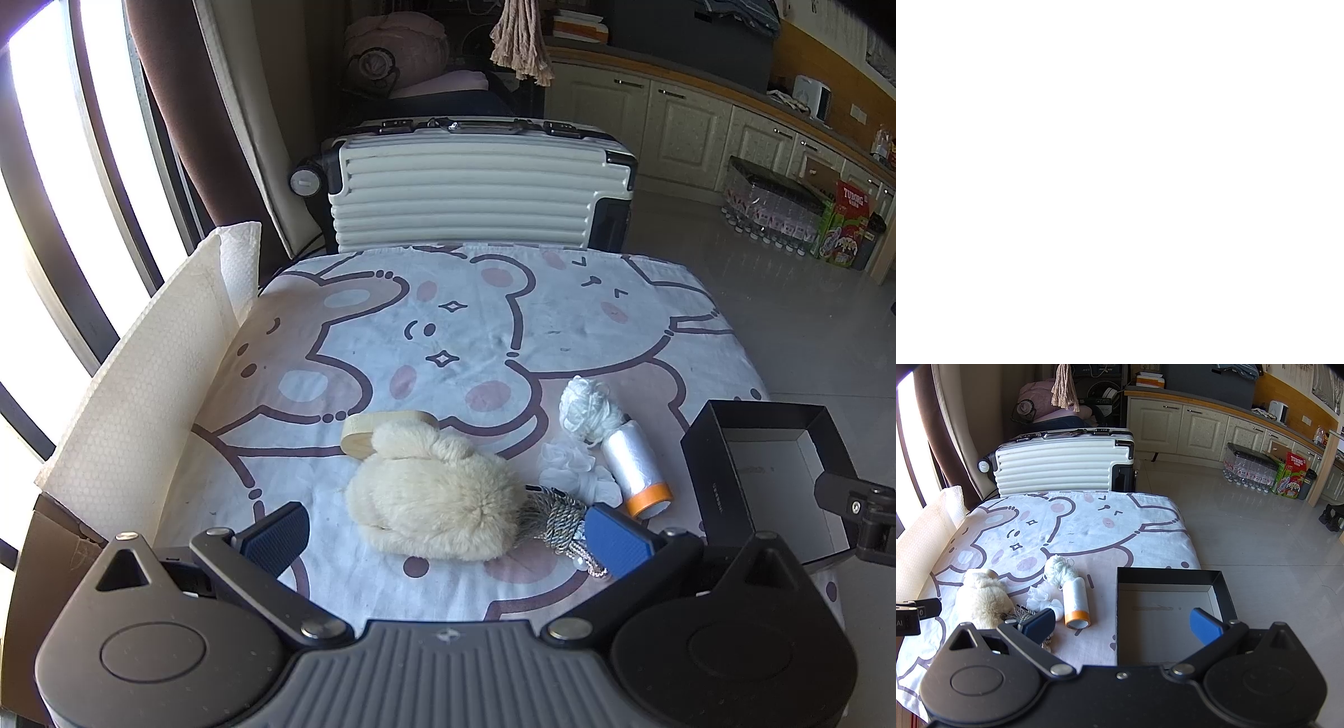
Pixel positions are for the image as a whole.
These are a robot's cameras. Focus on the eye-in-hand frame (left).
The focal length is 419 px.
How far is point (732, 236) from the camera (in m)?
1.099
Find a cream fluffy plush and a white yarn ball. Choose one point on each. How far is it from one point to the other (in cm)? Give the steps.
Cream fluffy plush: pixel (431, 498), depth ≈ 28.8 cm
White yarn ball: pixel (587, 409), depth ≈ 36.8 cm
Offset across the image ≈ 15.3 cm
Depth offset = 36.8 − 28.8 = 8.0 cm
Distance = √(offset across the image² + depth offset²) = √(15.3² + 8.0²) = 17.3 cm
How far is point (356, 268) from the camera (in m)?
0.608
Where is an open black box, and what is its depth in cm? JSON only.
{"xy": [768, 471], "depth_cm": 36.0}
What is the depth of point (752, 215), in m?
1.039
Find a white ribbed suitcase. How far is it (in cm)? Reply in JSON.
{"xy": [476, 189], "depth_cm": 56.5}
